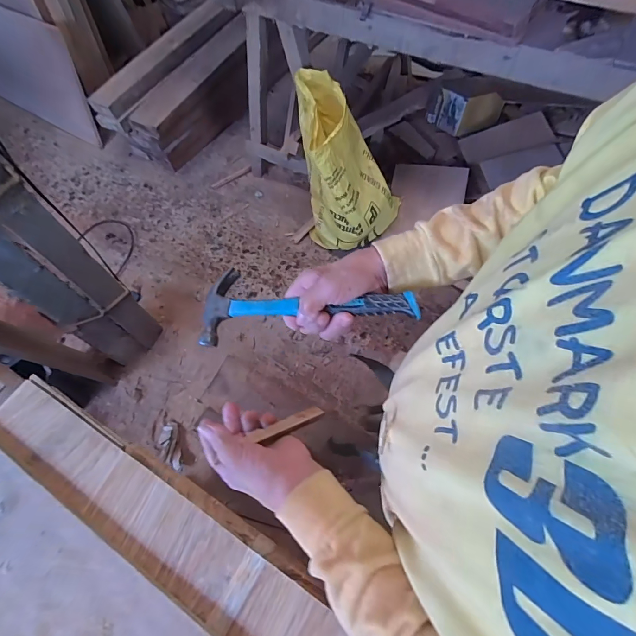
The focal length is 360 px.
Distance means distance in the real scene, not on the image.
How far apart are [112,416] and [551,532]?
1.557 meters

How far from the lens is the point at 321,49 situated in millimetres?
1871

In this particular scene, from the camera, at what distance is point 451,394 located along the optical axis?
260 mm

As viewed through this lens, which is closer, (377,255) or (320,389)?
(377,255)

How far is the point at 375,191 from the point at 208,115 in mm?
1096

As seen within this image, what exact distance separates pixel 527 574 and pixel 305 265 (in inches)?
55.28

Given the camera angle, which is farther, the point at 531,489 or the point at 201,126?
the point at 201,126

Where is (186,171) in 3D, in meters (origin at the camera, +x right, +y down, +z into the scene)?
(-0.666, -0.743, 1.825)

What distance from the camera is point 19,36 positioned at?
163.5 cm

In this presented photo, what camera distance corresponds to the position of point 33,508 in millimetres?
446

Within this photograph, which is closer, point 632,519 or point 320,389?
point 632,519

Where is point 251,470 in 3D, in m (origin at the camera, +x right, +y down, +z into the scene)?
(-0.072, 0.163, 0.387)

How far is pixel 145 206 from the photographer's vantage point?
1729mm

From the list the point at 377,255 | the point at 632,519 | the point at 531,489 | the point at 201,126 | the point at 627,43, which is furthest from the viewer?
the point at 201,126

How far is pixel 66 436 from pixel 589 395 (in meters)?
0.580

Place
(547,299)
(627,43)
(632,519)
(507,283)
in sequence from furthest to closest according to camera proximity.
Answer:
(627,43), (507,283), (547,299), (632,519)

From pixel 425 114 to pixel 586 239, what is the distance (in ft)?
6.035

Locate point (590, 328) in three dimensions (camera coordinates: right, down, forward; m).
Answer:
(0.123, 0.005, 0.162)

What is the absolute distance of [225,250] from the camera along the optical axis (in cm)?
156.5

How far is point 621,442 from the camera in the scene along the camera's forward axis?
0.134m

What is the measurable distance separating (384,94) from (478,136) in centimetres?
64.0

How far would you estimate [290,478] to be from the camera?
1.266 feet

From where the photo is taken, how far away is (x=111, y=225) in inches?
65.75
